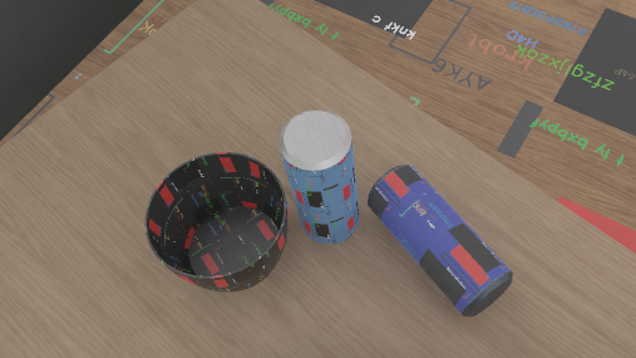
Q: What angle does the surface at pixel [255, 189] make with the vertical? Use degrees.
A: 14
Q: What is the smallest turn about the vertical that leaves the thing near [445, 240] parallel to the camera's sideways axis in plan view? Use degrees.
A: 55
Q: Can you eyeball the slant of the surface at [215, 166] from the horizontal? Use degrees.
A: 84
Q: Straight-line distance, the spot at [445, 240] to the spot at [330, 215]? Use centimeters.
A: 9.4
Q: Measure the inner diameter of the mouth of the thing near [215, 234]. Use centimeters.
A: 10.8
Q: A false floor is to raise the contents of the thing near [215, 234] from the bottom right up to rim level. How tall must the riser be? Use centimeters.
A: 6.7
